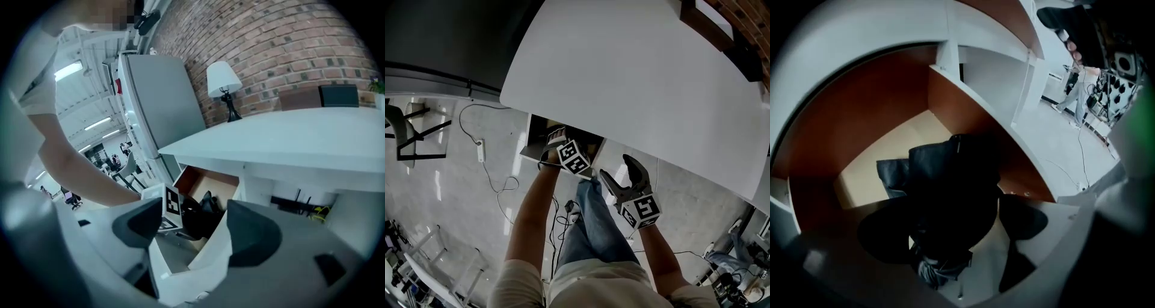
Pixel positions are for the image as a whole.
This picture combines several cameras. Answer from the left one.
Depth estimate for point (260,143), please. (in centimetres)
12.0 cm
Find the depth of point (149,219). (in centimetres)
6.5 cm
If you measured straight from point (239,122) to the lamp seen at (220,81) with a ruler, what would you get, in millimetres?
251 mm
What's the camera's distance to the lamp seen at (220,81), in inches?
15.7 in
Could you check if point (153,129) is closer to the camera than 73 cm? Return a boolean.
true
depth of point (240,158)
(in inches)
4.7 in
